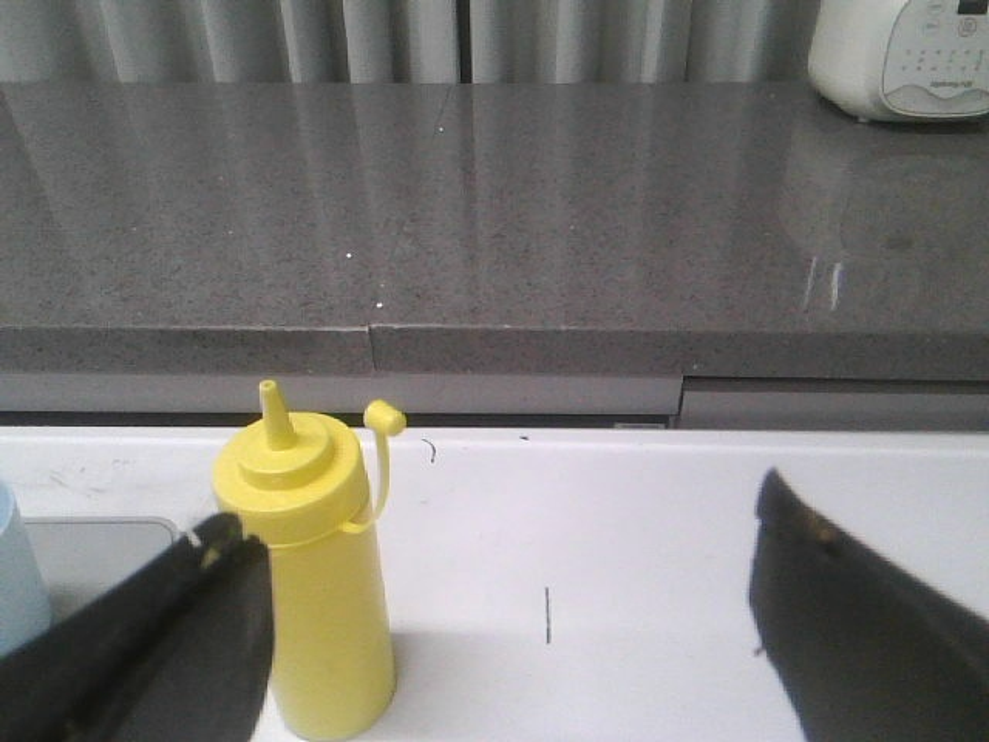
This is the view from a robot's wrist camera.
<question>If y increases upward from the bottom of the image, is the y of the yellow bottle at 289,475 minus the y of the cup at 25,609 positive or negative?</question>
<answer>positive</answer>
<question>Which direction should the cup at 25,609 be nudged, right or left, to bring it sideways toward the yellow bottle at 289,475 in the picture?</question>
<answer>right</answer>
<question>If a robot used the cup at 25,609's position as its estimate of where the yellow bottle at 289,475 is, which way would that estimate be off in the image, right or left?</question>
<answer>left</answer>
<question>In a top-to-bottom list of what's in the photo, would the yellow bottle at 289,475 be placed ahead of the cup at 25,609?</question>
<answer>yes</answer>
